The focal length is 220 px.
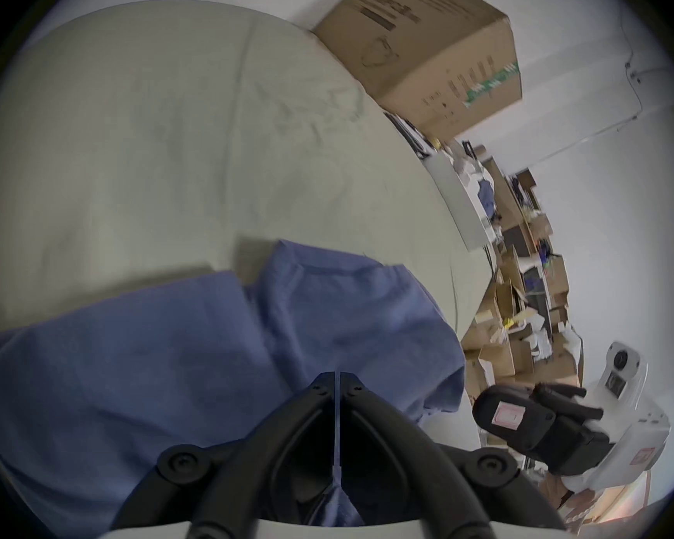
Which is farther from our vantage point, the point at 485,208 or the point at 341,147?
the point at 485,208

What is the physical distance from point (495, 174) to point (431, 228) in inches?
53.40

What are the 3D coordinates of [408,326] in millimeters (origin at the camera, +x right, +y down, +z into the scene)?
(64, 51, 185)

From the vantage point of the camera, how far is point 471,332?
1083mm

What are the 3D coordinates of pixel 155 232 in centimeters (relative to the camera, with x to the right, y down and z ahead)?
(-11.0, -2.4, 10.4)

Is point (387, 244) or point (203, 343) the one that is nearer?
point (203, 343)

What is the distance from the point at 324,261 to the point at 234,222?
7.2 cm

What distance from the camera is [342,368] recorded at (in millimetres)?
142

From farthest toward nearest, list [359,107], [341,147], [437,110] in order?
1. [437,110]
2. [359,107]
3. [341,147]

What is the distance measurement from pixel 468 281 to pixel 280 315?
434 mm

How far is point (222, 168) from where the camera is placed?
5.77 inches

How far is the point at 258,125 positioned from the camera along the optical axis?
7.28 inches

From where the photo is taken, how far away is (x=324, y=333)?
0.493 ft

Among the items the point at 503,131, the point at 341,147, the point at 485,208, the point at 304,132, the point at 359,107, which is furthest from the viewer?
the point at 503,131

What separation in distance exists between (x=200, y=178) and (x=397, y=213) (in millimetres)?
247

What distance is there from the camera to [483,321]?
1.012 metres

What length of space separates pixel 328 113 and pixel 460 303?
38.8cm

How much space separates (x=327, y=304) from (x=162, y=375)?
117 mm

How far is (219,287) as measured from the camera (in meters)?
0.110

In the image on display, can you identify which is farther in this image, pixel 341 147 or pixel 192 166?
pixel 341 147

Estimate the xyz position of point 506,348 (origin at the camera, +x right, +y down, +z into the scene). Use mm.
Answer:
(1034, 471, 1027)

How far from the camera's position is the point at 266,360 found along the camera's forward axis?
0.118m

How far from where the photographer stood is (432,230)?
0.369 m
